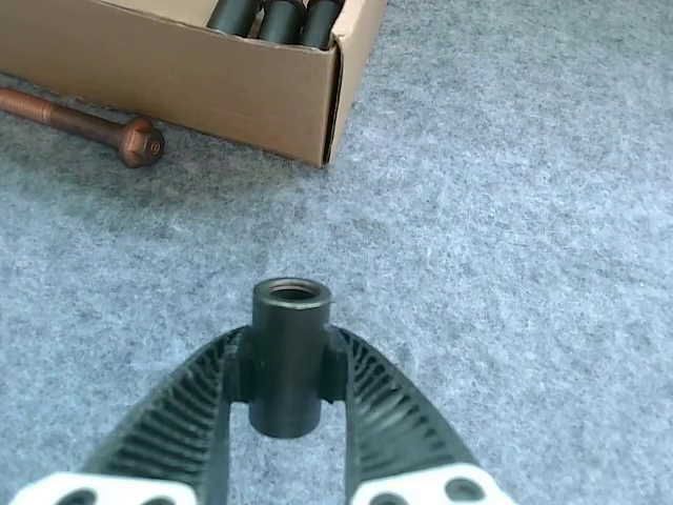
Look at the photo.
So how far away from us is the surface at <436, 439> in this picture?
8.6 cm
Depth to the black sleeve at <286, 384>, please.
11.1 cm
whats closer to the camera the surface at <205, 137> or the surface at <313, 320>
the surface at <313, 320>
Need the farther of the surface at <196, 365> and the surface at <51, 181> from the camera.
the surface at <51, 181>
